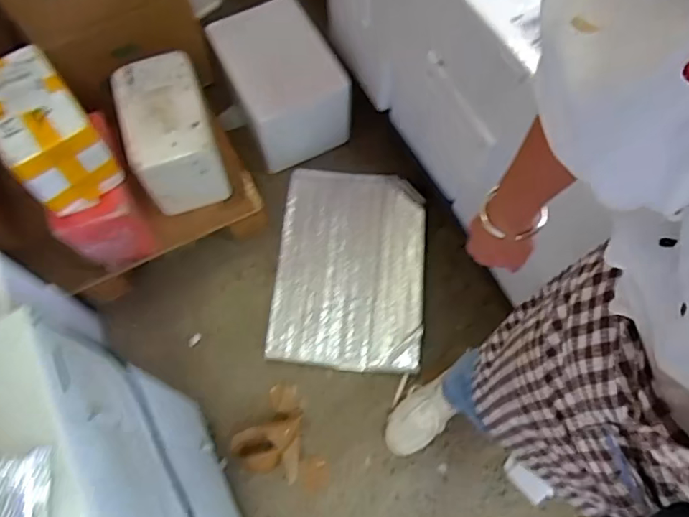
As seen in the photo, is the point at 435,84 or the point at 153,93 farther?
the point at 153,93

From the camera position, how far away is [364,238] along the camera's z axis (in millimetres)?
1299

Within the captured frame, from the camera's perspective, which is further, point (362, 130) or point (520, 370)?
point (362, 130)

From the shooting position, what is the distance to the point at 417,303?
4.028 feet

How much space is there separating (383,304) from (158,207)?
543 millimetres

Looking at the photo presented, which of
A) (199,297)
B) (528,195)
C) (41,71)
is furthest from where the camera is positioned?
(199,297)

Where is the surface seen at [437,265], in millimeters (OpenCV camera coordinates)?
(221, 16, 1281)

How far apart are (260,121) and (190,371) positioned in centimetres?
57.2

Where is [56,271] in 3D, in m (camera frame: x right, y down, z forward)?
(-0.676, 0.029, 1.261)

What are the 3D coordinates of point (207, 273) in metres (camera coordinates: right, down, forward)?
(-0.331, 0.035, 1.294)

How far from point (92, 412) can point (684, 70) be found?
0.598 metres

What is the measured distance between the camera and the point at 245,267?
1.309 m

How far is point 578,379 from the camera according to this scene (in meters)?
0.420

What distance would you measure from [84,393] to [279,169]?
877mm

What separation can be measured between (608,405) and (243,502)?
0.898 meters

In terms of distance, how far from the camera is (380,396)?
1.178 metres

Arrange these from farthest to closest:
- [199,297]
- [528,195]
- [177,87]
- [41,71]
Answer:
[199,297], [177,87], [41,71], [528,195]

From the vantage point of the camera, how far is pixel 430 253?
129.6cm

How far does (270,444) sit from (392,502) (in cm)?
27.5

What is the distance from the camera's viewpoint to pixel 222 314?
124.2 cm

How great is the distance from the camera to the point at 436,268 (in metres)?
1.277

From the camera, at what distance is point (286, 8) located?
4.242 ft

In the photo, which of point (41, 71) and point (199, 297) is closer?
point (41, 71)
